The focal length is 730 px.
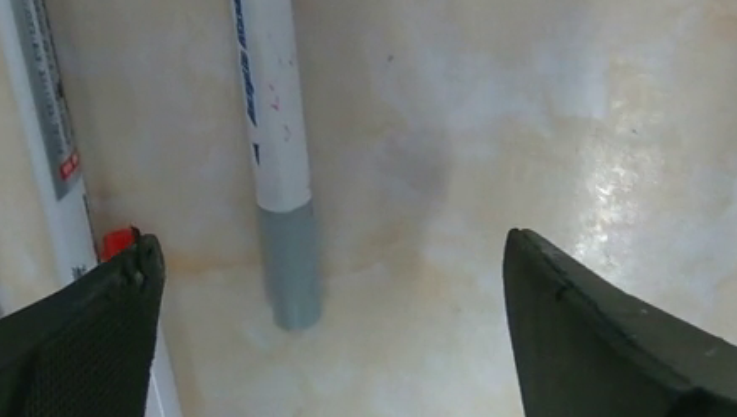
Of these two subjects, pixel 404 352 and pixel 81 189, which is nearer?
pixel 81 189

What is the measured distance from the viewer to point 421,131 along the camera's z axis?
17.1 cm

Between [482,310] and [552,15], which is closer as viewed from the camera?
[552,15]

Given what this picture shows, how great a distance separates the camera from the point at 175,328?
182 mm

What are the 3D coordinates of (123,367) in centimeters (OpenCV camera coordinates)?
(-4.0, 2.6, 12.0)

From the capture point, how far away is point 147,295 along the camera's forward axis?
0.134 m

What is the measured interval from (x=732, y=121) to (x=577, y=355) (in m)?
0.099

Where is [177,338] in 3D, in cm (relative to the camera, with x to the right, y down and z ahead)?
(-4.8, 3.2, 18.3)

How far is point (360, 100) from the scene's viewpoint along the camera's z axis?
0.551 ft

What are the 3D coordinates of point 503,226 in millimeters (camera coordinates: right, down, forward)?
(33, 4, 179)

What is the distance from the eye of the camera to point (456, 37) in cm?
16.5

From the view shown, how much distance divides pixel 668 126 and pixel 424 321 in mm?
75

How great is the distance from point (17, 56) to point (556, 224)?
0.425ft

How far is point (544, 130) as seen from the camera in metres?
0.173

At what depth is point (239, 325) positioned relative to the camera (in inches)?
7.19

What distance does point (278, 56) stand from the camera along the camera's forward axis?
0.154 metres

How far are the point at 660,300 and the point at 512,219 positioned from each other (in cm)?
4.5

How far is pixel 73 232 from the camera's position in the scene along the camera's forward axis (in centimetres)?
16.3

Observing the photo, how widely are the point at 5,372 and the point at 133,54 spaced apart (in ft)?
0.321

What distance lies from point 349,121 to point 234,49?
0.031 metres
